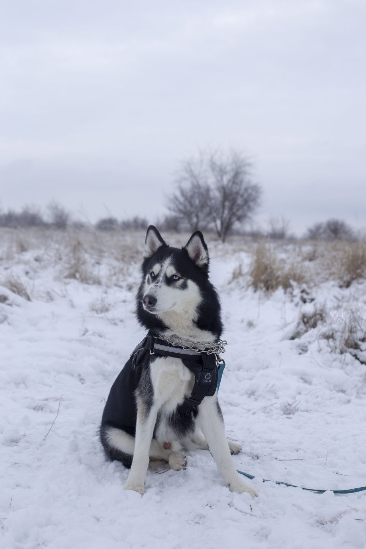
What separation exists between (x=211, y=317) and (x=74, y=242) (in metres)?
8.54

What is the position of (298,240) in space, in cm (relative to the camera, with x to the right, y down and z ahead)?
(507, -147, 1641)

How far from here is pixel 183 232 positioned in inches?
1145

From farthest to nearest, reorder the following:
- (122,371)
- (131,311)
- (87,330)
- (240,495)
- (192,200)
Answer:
(192,200) > (131,311) > (87,330) > (122,371) > (240,495)

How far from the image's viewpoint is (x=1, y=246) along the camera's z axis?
1088 centimetres

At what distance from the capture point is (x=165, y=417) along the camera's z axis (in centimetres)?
275

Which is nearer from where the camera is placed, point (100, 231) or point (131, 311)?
point (131, 311)

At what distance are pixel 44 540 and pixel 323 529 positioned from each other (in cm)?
155

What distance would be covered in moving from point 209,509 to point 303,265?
23.0 feet

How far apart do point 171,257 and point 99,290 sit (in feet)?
18.1

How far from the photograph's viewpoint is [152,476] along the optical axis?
8.96 ft

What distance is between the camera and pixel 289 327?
572cm

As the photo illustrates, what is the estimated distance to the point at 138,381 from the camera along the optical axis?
2.75 metres

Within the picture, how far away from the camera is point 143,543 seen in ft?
6.56

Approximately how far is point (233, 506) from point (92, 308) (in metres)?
4.84

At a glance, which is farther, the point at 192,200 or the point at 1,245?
the point at 192,200

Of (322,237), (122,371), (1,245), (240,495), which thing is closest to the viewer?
(240,495)

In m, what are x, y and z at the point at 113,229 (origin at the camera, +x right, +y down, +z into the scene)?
(-2.64, -1.72, 14.23)

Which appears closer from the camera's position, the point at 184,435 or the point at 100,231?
the point at 184,435

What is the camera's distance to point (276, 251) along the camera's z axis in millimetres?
12469

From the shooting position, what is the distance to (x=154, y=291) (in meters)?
2.67

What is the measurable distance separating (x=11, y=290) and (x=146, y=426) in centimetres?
489

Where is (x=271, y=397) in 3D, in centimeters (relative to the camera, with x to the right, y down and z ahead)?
(101, 139, 423)
